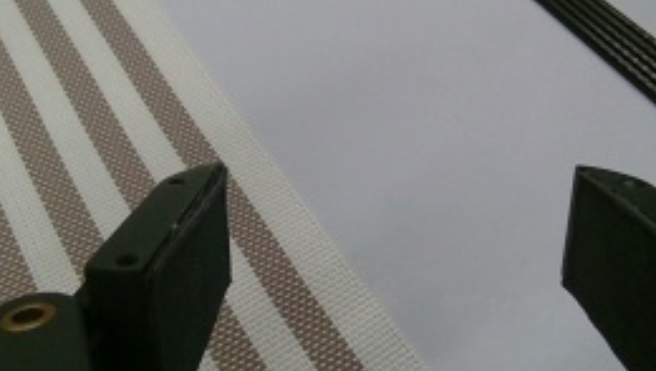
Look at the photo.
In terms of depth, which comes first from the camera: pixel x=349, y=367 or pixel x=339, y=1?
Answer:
pixel x=349, y=367
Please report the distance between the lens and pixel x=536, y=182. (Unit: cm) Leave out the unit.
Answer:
18.9
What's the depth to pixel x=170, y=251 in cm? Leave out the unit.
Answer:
7.3
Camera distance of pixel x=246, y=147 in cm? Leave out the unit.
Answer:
19.5
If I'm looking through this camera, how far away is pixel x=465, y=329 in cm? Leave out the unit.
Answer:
16.3
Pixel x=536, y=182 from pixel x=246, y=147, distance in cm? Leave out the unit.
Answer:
10.3
